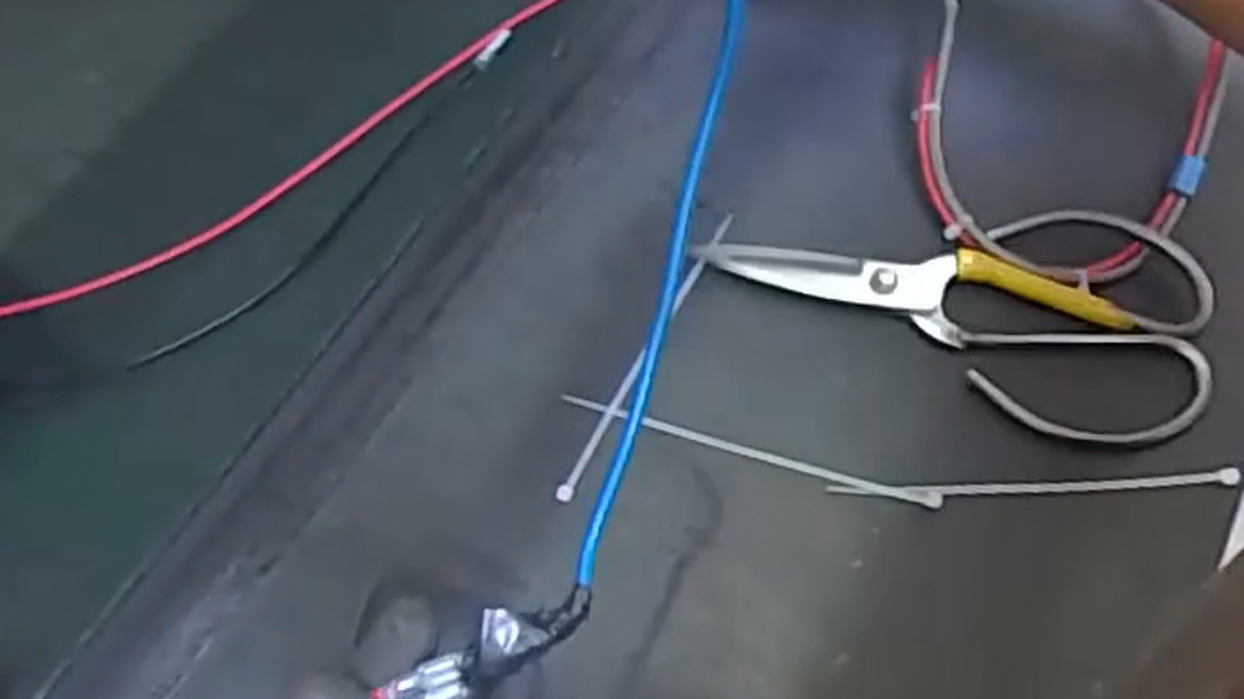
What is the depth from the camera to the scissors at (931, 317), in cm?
46.0
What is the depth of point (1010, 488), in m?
0.415
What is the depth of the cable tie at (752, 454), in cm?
43.2
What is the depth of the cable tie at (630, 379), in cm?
45.4
